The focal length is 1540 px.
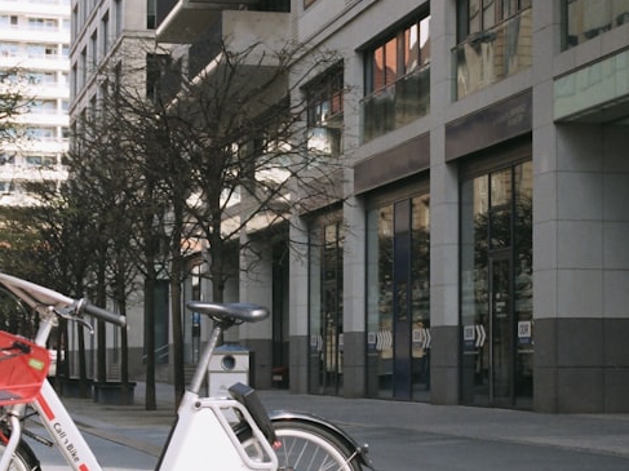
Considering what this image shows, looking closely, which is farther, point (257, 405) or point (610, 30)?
point (610, 30)

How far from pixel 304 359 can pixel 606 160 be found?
16.2m

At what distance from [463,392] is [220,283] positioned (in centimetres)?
562

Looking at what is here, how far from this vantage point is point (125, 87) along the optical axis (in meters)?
28.3

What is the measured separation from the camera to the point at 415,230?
30.3 meters

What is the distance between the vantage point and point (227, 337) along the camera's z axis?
137 feet

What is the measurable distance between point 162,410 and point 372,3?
9.86 m

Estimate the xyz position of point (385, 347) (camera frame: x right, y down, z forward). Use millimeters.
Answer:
(1471, 2327, 31781)

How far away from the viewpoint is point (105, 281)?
35.3 metres

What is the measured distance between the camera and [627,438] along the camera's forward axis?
16811 mm

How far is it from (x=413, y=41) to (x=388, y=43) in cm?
185

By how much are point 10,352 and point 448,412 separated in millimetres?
19519

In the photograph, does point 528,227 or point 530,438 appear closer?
point 530,438

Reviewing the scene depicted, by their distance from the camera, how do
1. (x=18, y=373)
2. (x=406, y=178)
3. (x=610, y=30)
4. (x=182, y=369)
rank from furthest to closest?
(x=406, y=178) > (x=182, y=369) > (x=610, y=30) > (x=18, y=373)

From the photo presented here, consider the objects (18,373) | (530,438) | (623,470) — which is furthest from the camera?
(530,438)

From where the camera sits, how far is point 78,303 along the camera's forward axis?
5641mm

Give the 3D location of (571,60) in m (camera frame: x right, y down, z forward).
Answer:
(3.77, -2.58, 22.47)

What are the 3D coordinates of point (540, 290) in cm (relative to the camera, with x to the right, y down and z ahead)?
(343, 84, 2323)

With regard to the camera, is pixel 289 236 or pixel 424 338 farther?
pixel 289 236

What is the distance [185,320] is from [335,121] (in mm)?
20440

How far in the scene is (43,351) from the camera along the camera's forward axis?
18.4ft

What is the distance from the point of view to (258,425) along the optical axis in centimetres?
592

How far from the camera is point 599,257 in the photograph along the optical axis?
2291 cm
